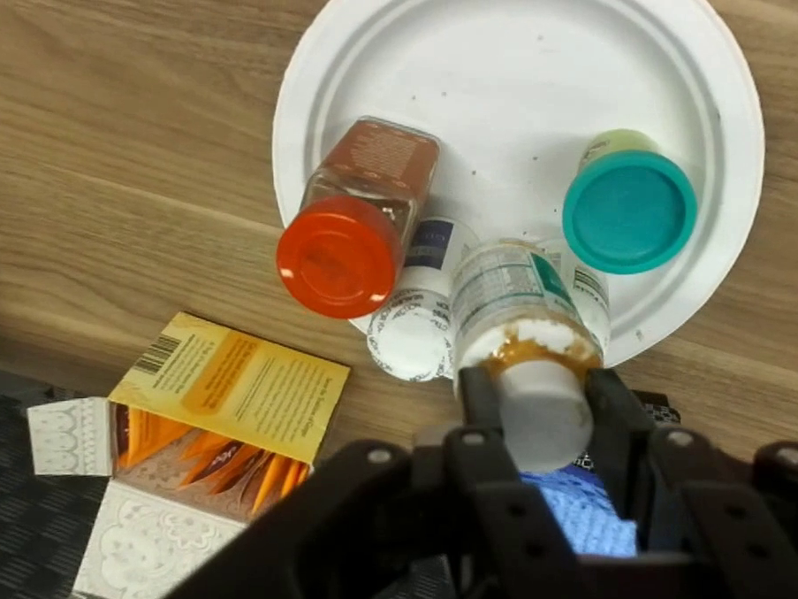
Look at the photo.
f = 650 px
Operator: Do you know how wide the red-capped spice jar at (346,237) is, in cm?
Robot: 4 centimeters
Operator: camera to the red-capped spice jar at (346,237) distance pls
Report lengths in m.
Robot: 0.22 meters
